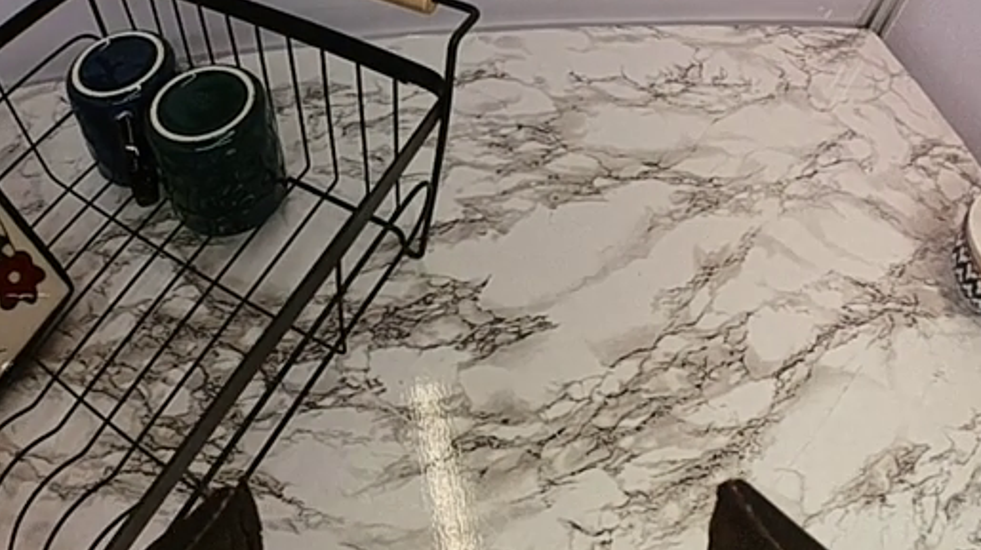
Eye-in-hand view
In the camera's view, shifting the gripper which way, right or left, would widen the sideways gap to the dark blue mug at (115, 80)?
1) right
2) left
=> 1
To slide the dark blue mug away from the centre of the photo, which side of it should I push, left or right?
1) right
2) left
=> 1
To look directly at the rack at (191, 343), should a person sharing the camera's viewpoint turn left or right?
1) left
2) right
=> 1
